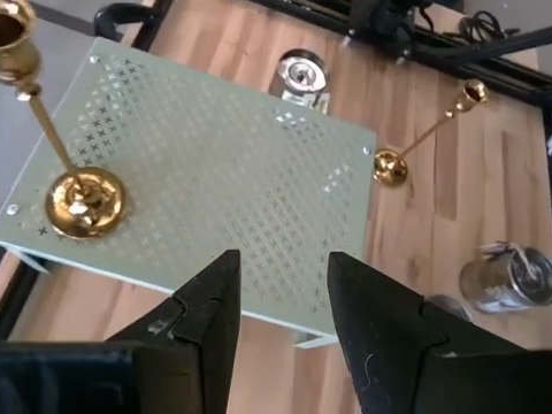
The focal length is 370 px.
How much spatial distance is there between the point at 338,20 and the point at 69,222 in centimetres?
59.6

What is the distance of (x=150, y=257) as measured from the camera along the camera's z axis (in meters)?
0.309

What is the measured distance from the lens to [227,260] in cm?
9.8

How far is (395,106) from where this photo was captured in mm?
663

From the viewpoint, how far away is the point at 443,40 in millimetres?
730

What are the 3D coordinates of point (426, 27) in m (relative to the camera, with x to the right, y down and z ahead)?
(0.291, -0.351, 0.743)

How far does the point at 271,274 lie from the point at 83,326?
0.238 m

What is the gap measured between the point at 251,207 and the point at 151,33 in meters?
0.392

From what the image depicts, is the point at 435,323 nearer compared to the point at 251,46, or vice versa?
the point at 435,323

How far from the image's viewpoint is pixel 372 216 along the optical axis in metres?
0.566

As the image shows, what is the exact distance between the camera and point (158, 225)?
1.053 ft

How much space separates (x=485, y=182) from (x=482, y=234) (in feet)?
0.328

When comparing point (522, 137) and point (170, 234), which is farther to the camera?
point (522, 137)

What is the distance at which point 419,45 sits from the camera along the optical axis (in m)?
0.707

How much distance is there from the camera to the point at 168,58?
1.874 feet

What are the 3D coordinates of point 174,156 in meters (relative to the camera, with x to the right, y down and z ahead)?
(-0.097, -0.047, 0.349)

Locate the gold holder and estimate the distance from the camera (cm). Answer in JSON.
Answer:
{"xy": [85, 205], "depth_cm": 29.4}

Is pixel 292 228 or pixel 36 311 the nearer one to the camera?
pixel 292 228
